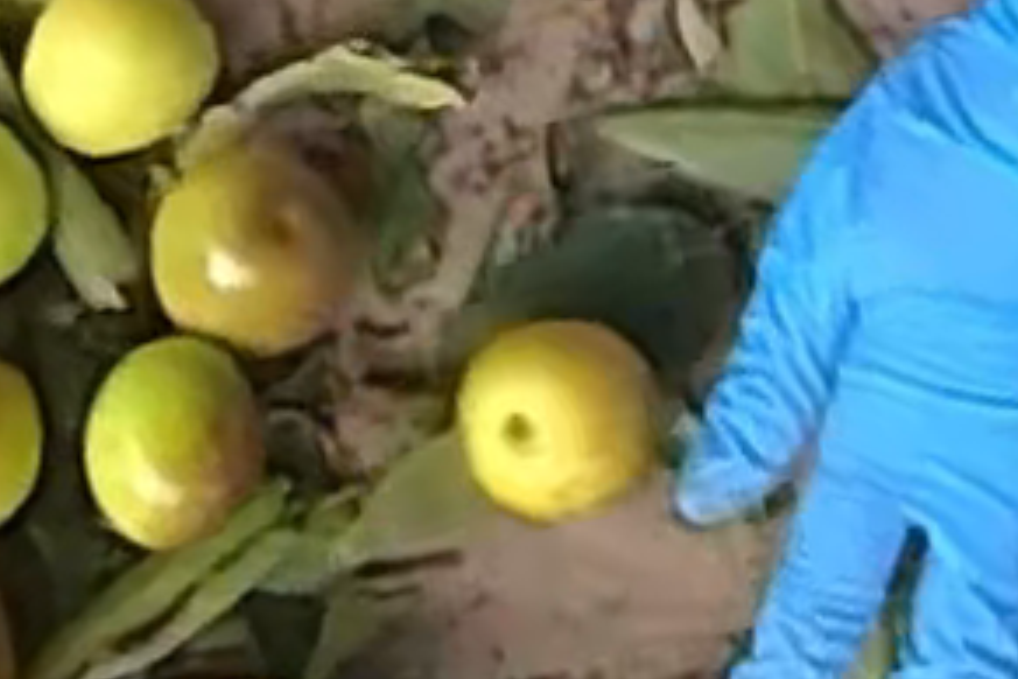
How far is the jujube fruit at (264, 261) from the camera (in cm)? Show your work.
Edge pixels: (257, 137), (257, 358)
Real span ≈ 4.0 cm
Apparent span = 358 - 137 = 221 px
Focal length ≈ 2500 px
Distance = focal length * real span / apparent span = 2500 * 4.0 / 221 = 45.2 cm
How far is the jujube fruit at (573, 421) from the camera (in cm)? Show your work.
Edge pixels: (454, 417), (665, 417)
Real span ≈ 3.8 cm
Apparent span = 665 - 454 = 211 px
Distance = focal length * real span / apparent span = 2500 * 3.8 / 211 = 45.0 cm
